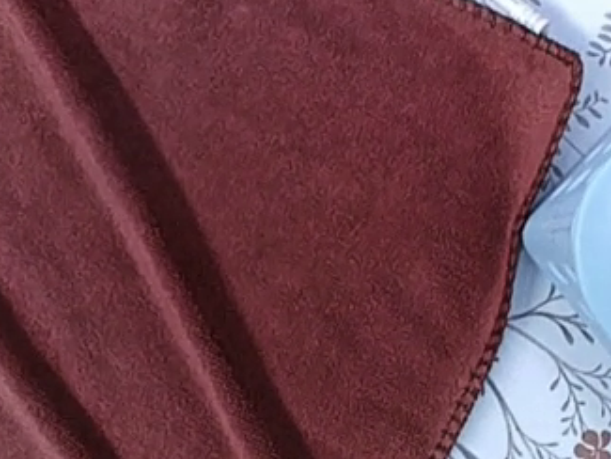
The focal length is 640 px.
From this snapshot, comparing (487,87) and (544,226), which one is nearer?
(544,226)

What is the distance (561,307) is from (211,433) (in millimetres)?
114

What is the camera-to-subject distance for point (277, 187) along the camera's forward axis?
0.190 metres

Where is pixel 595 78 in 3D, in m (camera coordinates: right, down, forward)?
(0.093, -0.048, 0.188)

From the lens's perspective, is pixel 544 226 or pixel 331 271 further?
pixel 331 271

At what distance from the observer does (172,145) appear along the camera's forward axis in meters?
0.193

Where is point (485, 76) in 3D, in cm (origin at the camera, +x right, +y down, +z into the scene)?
(5.5, -4.6, 18.7)

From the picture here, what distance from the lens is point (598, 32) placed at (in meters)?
0.188

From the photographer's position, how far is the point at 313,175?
19.0 cm

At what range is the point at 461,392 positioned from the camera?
0.182 m

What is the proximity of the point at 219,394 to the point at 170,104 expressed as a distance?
0.090 meters

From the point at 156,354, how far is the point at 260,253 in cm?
4.5

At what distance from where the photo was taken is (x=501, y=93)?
0.186m

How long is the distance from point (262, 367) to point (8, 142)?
112mm

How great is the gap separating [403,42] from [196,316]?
0.104m

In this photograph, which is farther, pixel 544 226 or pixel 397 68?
pixel 397 68

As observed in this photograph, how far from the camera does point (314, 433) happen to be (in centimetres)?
18.8

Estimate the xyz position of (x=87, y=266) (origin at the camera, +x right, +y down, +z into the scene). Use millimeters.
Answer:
(-68, 12, 193)

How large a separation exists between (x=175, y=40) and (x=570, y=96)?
12.0 cm

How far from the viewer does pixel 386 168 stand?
0.189 metres

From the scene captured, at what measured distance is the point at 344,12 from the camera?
0.191 meters
